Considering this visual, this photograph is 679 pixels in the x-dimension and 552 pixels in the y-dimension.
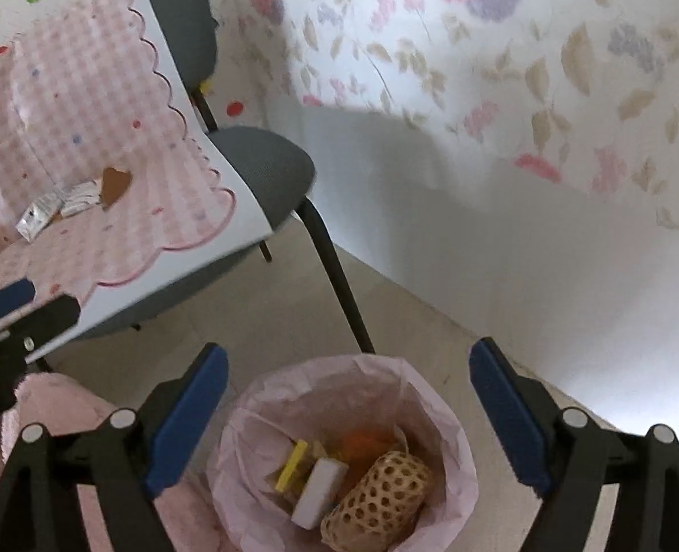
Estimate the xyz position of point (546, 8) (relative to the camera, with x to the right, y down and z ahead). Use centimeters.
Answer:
(22.4, -28.6, 24.9)

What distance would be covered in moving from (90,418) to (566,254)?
0.59 metres

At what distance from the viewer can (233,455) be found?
1.100ft

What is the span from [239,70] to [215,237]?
2.319ft

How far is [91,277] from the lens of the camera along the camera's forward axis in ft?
0.93

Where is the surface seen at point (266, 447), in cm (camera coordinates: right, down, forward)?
(-9.1, 21.3, 39.4)

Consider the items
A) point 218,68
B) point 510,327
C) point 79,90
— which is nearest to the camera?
point 79,90

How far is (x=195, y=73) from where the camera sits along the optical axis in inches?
19.64

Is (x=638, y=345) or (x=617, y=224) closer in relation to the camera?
(x=617, y=224)

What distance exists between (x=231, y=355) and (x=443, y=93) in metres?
0.68

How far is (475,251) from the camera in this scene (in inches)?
22.65

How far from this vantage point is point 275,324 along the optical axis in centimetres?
82.2

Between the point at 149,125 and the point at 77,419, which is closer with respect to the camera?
the point at 77,419

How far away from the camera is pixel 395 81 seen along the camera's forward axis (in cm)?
49.2

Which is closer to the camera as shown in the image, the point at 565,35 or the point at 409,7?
the point at 565,35

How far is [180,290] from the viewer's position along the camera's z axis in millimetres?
296

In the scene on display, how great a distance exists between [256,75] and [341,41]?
37.2 cm

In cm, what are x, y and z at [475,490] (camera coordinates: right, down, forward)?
(12.7, 20.7, 27.3)

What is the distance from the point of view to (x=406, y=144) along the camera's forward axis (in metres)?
0.56

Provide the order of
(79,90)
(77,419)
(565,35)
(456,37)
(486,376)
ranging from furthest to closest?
(79,90) > (456,37) > (565,35) > (77,419) > (486,376)

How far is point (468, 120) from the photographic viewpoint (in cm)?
43.3

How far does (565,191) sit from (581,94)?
13.0 centimetres

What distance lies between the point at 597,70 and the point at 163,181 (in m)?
0.54
